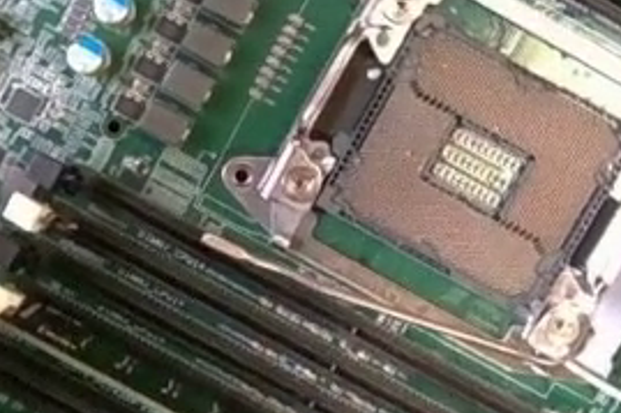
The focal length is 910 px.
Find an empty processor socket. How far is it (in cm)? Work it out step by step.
Pixel: (472, 164)
Edge pixels: (371, 104), (583, 231)
Size in the image = √((583 − 371)² + (231 − 104)²) = 247 px
True size ≈ 5.8 cm
Distance = focal length × true size ÷ size in the image = 910 × 5.8 ÷ 247 = 21.4 cm
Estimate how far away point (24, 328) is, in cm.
19.0
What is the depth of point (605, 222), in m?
0.209
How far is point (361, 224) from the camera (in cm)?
21.3
